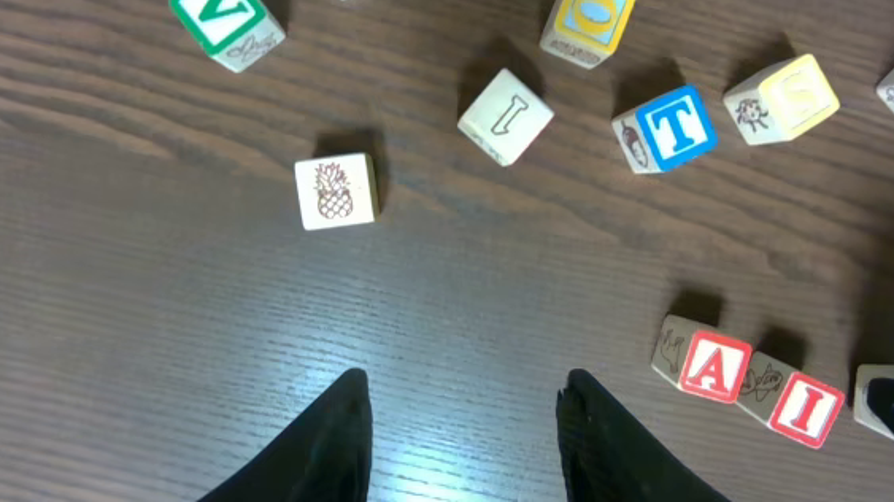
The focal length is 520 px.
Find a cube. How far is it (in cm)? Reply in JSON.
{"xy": [508, 115], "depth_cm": 22.4}
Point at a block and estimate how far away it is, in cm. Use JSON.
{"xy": [229, 23], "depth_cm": 21.3}
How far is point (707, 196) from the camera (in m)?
0.263
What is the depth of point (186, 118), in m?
0.244
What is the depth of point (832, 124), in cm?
26.6
